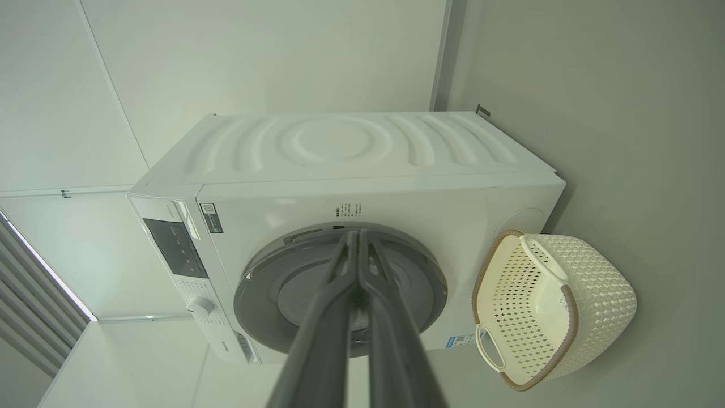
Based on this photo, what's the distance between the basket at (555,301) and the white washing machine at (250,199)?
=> Approx. 64 centimetres
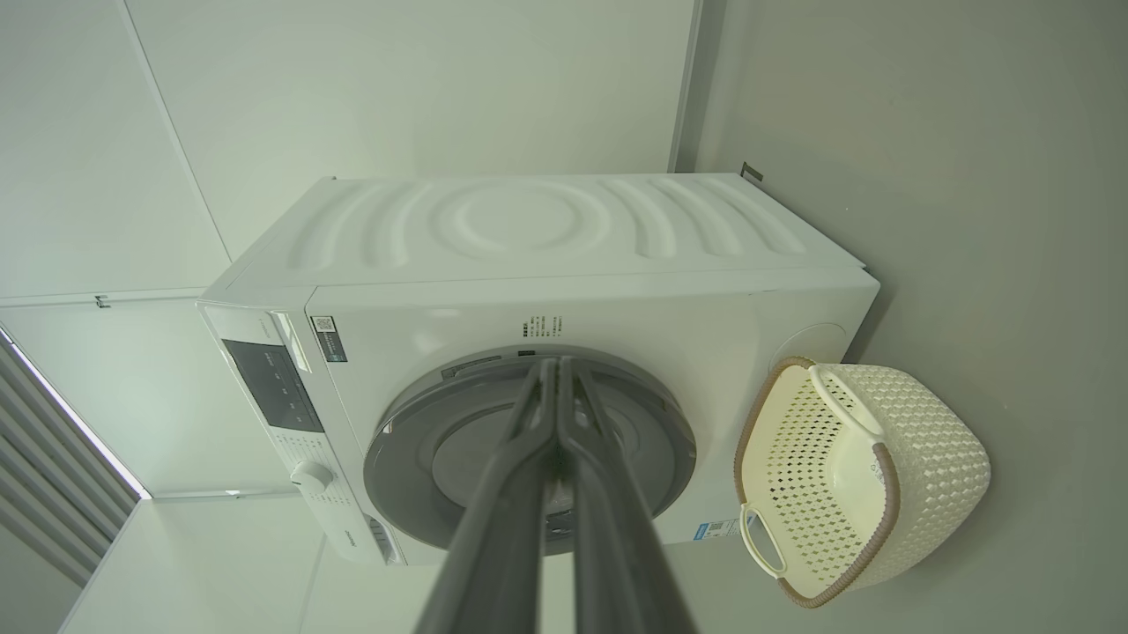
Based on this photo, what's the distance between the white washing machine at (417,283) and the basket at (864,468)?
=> Approx. 63 centimetres
